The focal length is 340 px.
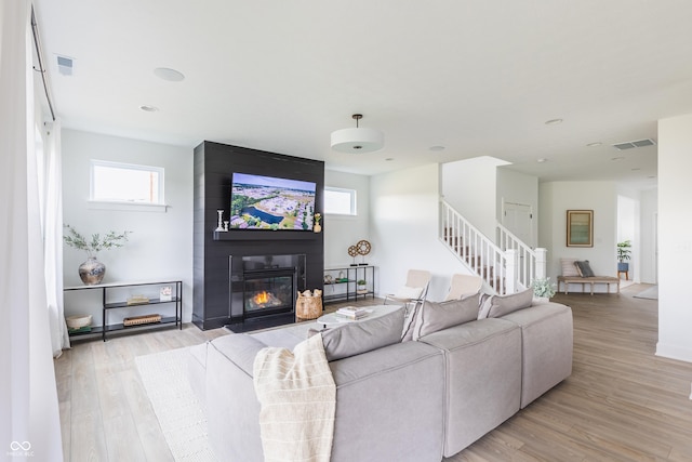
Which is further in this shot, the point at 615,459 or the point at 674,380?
the point at 674,380

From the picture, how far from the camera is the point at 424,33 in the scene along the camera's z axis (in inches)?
90.4

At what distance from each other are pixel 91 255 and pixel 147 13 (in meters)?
3.73

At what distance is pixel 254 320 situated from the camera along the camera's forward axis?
17.5 ft

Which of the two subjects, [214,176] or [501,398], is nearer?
[501,398]

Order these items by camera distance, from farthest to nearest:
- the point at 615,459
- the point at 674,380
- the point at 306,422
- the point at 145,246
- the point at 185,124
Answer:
the point at 145,246
the point at 185,124
the point at 674,380
the point at 615,459
the point at 306,422

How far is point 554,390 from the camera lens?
3.03 meters

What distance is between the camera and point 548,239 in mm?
8750

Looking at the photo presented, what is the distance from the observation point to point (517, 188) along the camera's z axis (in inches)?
291

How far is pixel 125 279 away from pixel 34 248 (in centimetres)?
382

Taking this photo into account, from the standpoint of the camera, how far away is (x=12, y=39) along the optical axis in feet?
3.57

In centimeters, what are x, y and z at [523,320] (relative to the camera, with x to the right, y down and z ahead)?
(140, 71, 269)

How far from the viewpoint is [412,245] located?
674cm

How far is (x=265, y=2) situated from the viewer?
79.5 inches

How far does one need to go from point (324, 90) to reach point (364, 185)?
4538 mm

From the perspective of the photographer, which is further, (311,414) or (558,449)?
(558,449)

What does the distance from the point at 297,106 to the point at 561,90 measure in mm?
2556

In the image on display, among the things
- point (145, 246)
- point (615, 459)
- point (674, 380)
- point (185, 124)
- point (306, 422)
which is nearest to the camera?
point (306, 422)

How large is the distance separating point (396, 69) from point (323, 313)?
4227mm

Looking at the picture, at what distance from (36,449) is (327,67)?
2857 millimetres

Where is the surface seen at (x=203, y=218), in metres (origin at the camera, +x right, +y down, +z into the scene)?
(-2.08, -0.19, 4.99)

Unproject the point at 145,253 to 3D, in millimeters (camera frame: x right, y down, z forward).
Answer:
(-2937, 332, 4996)

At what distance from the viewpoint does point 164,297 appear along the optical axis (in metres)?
4.84
